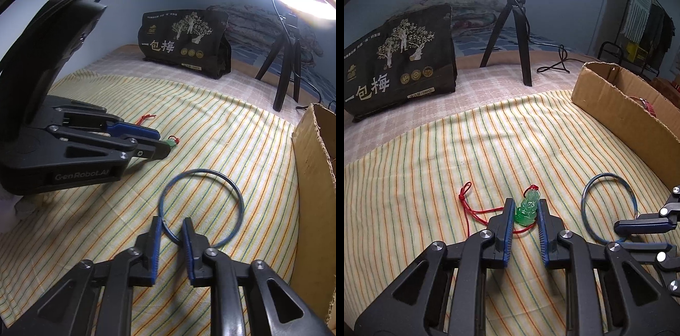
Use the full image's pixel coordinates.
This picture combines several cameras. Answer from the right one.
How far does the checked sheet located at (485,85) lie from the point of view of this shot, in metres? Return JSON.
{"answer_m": 0.237}
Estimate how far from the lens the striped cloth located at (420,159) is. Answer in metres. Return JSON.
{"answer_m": 0.142}
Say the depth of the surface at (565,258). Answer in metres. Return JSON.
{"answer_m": 0.066}
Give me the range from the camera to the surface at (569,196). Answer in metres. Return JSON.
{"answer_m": 0.131}
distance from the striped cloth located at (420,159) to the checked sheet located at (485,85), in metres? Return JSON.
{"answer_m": 0.166}
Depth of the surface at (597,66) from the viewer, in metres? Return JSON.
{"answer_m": 0.195}
